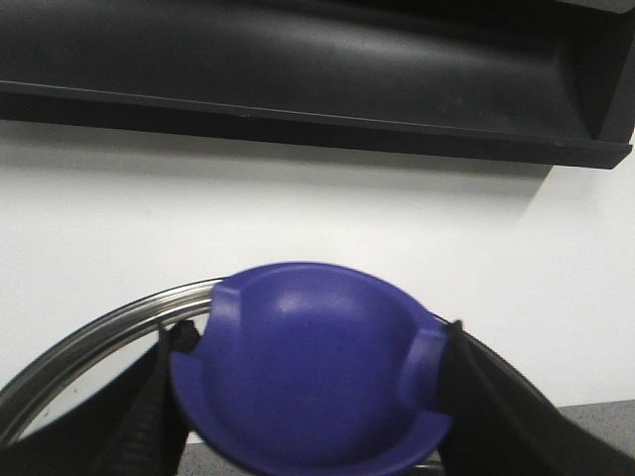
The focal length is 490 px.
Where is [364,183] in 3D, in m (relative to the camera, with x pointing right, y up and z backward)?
(0.041, 0.028, -0.428)

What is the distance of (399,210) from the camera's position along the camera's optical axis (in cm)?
44.6

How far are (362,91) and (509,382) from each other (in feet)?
0.943

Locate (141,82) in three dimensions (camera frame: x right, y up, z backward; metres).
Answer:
(-0.110, 0.083, -0.305)

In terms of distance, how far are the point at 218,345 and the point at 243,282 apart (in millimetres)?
18

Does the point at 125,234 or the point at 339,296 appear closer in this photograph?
the point at 339,296

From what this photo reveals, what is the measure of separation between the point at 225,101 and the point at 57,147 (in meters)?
0.133

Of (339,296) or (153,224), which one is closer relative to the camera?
(339,296)

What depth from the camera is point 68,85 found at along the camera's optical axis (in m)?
0.292

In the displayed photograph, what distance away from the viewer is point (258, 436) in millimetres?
94

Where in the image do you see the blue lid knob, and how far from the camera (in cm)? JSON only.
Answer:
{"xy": [313, 371], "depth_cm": 11.1}

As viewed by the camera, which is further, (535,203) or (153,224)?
(535,203)

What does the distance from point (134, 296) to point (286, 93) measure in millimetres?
210

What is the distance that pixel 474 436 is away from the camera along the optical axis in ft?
0.277

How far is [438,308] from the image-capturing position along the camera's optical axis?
0.496 metres

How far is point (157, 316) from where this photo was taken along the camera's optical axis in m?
0.203

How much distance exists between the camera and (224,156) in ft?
1.267

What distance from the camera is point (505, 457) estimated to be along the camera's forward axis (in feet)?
0.242
